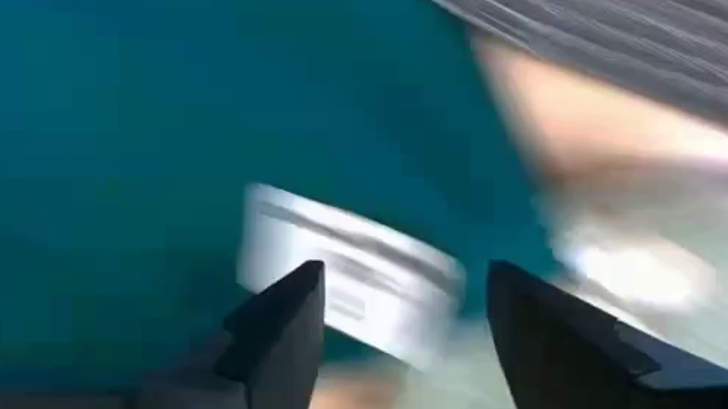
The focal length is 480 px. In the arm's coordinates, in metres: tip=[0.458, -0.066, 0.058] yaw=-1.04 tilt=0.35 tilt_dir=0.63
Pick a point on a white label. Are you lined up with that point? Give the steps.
White label: pixel (349, 288)
Going straight down, the gripper lands at: (412, 261)
Error right in the image ≈ -0.022 m
Error up in the image ≈ -0.009 m
Image right, in the arm's axes = (cos(yaw), sin(yaw)) = (cos(-1.04), sin(-1.04)) = (0.506, -0.862)
Image up, in the arm's axes = (-sin(yaw), cos(yaw)) = (0.862, 0.506)
Move = error right * image right + error up * image up = -0.022 * (0.506, -0.862) + (-0.009) * (0.862, 0.506) = (-0.019, 0.014) m
Target = tip + move = (0.458, -0.066) + (-0.019, 0.014) = (0.439, -0.052) m
Length of the move = sqrt((-0.019)^2 + 0.014^2) = 0.024 m
Lined up (within 0.02 m)? 0.024 >= 0.02, so no
